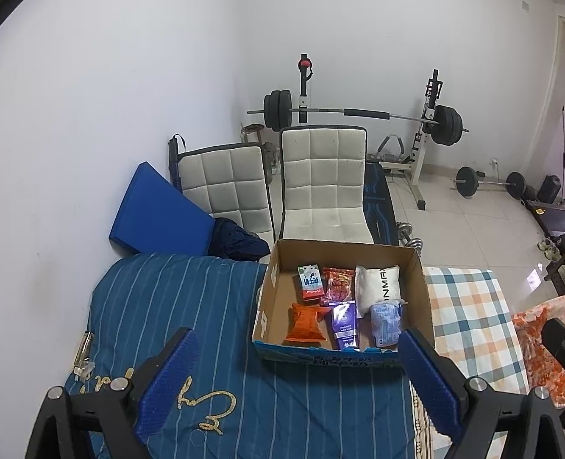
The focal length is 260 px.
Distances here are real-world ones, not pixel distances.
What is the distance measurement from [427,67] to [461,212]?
4.107 ft

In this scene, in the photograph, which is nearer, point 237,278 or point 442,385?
point 442,385

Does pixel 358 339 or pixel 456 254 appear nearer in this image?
pixel 358 339

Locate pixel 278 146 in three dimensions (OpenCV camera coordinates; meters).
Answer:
(-0.040, -0.696, 2.118)

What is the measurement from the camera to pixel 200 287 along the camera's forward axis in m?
0.617

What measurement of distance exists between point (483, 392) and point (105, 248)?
0.826 m

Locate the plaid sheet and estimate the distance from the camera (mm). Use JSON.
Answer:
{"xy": [469, 306], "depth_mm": 518}

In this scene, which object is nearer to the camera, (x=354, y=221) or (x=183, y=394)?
(x=183, y=394)

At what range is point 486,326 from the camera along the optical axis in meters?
0.468

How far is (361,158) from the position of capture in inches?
44.08

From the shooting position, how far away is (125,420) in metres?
0.050

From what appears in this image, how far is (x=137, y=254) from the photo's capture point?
695mm

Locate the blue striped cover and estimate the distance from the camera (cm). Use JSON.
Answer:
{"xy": [193, 306], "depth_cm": 58.0}

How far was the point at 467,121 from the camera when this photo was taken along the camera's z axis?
177.5 centimetres

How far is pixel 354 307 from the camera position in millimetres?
535

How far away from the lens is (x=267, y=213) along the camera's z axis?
114.5 centimetres

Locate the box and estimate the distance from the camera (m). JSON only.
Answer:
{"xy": [420, 289], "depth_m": 0.485}

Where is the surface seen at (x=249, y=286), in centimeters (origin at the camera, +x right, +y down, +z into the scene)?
(-8.0, 13.7, 62.0)

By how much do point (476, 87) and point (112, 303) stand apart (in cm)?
272.2

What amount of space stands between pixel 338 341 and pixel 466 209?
6.815 feet
